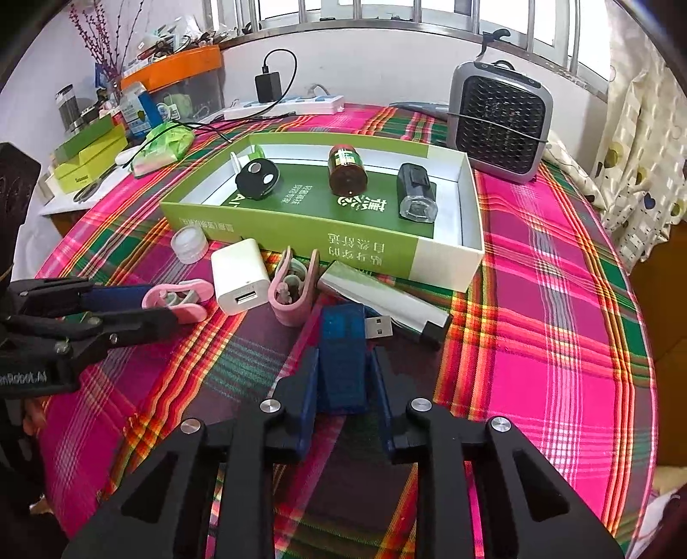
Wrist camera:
<question>Someone faces the lens and wants the blue USB stick at pixel (343, 339). Starting from the grey fan heater, which way should they reach, their left or right?
(1) left
(2) right</question>
<answer>2</answer>
<question>With two side-by-side cameras at this spot, which would have the smaller pixel offset between views: the grey fan heater or the blue USB stick at pixel (343, 339)?
(1) the blue USB stick
(2) the grey fan heater</question>
<answer>2</answer>
<question>A tight bounding box around the grey fan heater must grow to also include the silver stick at pixel (381, 296). Which side edge has to be pushed outward, the left or right one?
(1) right
(2) left</question>
<answer>2</answer>
<question>Would shifting the white charger a little to the right in the picture bring it closer to the brown jar there?
(1) yes
(2) no</question>
<answer>1</answer>
<question>Which direction, right or left, must x grow across the image so that the silver stick at pixel (381, 296) gets a larger x than the white charger?
(1) left
(2) right</question>
<answer>2</answer>
<question>If each object's y is its pixel distance from the top edge of the image, which is nearer zero, the grey fan heater or the white charger?
(1) the grey fan heater
(2) the white charger</question>
<answer>1</answer>
